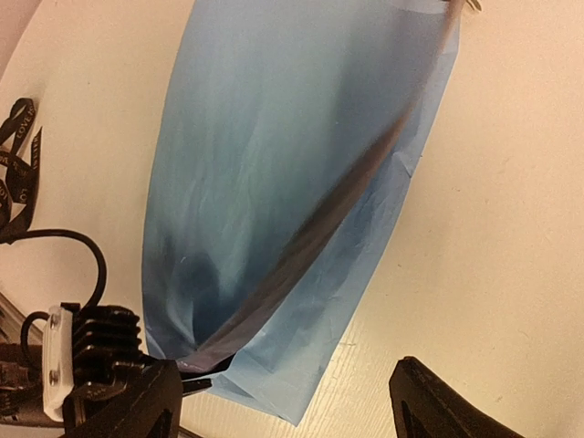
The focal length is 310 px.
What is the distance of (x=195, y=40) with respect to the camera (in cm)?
29.5

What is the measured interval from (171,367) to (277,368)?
6.82 inches

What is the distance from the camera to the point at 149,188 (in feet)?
0.95

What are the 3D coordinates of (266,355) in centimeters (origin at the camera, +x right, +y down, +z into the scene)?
(-1.6, 11.5, 25.0)

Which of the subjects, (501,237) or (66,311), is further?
(501,237)

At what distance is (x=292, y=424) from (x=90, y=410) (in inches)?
6.98

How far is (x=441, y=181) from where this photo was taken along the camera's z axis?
0.765ft

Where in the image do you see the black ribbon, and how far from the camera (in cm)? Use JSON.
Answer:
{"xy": [18, 155], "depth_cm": 35.4}

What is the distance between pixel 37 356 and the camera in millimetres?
136

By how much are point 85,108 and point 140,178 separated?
0.15m

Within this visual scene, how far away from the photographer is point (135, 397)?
0.223ft

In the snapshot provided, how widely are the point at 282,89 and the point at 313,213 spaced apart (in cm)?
11.8

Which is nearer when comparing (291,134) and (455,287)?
(455,287)

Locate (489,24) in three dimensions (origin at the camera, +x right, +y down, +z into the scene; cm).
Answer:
(21.0, -20.0, 23.2)

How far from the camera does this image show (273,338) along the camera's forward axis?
25.0cm

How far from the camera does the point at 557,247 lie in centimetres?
20.3

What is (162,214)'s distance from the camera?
284 mm

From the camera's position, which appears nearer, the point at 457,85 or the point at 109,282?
the point at 457,85
